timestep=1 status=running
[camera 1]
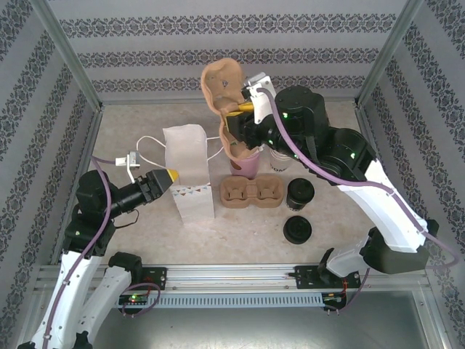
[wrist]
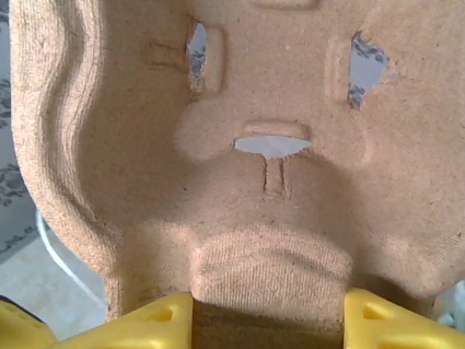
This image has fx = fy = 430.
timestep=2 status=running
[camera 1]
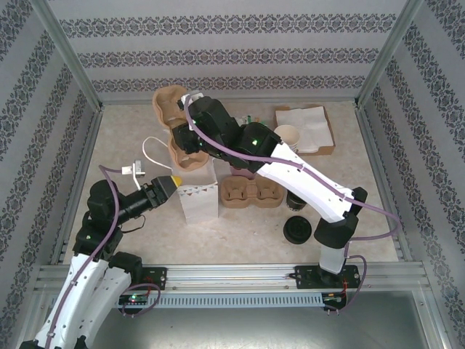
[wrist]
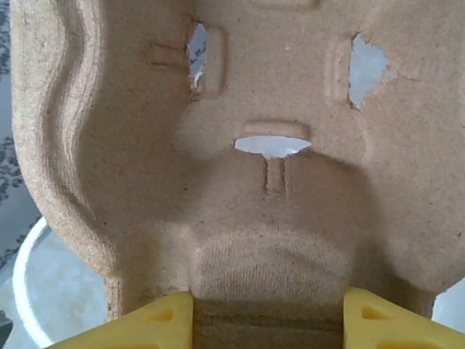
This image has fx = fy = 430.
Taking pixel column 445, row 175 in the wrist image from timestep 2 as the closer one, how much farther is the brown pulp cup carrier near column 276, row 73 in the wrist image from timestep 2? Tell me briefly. Estimated 2.8 cm.
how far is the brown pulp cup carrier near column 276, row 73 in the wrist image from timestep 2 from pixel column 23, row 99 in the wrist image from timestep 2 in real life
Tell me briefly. Roughly 6.2 cm in a straight line.
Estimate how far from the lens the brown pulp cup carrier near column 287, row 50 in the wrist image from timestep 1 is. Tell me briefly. 11.4 cm from the camera.
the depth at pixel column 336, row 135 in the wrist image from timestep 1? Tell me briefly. The depth is 11.4 cm.
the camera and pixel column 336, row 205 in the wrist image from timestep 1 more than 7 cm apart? Yes
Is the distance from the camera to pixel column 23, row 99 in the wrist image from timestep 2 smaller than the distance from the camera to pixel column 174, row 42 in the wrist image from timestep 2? Yes
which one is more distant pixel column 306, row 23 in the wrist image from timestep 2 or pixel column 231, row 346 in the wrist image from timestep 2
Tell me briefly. The farther one is pixel column 306, row 23 in the wrist image from timestep 2.
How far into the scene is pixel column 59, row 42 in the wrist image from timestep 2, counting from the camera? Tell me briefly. 8.1 cm or so.
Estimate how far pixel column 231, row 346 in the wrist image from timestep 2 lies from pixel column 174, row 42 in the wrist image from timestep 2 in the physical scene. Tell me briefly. About 7.1 cm, straight-line.
